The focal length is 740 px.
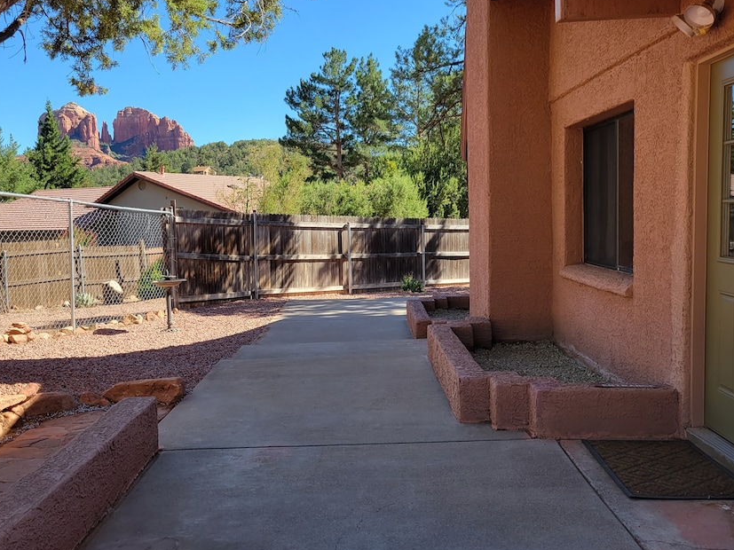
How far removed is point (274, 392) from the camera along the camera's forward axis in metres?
6.55

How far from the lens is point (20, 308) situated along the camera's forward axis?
15.2 m

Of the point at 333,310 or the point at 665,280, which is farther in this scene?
the point at 333,310

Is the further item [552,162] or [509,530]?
[552,162]

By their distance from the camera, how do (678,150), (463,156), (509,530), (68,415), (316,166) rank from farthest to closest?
(316,166) > (463,156) > (68,415) > (678,150) > (509,530)

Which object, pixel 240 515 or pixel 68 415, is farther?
pixel 68 415

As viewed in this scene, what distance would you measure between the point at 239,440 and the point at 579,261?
167 inches

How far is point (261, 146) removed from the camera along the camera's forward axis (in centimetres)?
3161

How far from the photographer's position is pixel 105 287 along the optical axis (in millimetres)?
17009

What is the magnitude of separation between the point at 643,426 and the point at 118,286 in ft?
46.5

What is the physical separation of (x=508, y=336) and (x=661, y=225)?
313 centimetres

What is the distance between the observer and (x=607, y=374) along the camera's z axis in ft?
20.9

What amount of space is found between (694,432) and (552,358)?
2.62 m

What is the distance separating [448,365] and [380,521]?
238cm

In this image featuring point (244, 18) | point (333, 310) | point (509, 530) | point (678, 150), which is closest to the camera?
point (509, 530)

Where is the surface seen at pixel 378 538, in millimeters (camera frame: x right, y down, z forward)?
(54, 1249, 3509)

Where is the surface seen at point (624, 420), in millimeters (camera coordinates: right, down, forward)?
(1680, 949, 4880)

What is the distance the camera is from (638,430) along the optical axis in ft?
16.0

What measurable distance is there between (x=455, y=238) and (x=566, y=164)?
45.8 feet

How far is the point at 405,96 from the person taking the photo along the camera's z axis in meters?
38.4

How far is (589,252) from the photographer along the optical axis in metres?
7.61

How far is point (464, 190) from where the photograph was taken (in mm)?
31075

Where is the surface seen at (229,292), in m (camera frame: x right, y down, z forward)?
(-3.00, 0.38, 16.13)
